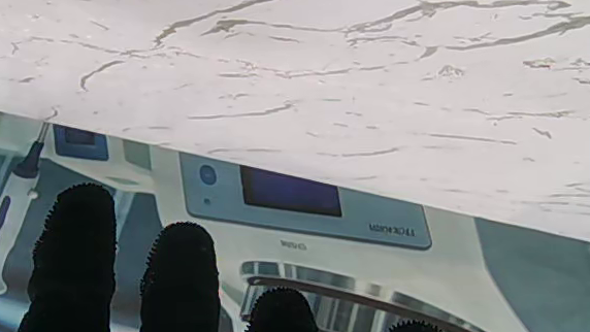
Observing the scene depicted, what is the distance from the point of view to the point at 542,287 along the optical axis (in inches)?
27.53

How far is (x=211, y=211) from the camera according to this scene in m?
0.75

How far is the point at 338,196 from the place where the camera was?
0.74 metres

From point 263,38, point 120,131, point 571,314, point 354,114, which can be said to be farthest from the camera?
point 571,314

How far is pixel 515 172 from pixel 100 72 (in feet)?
0.80

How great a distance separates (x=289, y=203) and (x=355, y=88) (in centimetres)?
48.6

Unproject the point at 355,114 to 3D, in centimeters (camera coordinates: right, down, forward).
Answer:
(2.8, -2.5, 30.5)

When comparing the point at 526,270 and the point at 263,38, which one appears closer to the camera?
the point at 263,38

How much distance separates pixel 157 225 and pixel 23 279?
0.21 metres

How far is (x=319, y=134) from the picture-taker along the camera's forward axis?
1.195 feet

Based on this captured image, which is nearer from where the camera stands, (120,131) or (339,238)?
(120,131)

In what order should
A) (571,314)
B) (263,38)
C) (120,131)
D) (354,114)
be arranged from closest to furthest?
(263,38) < (354,114) < (120,131) < (571,314)

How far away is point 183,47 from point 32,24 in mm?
81

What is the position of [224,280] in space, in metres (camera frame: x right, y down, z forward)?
(-0.092, 0.149, 0.720)

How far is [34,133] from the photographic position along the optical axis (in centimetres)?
79.2

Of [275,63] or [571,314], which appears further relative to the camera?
[571,314]

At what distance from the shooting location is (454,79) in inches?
9.01

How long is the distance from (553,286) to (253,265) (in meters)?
0.34

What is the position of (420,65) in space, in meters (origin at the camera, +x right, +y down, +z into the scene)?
(0.043, -0.035, 0.221)

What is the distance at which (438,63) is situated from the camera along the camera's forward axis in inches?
8.52

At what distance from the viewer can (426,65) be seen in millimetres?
221

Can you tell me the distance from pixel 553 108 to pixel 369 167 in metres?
0.20

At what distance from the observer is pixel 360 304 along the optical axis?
0.70 meters
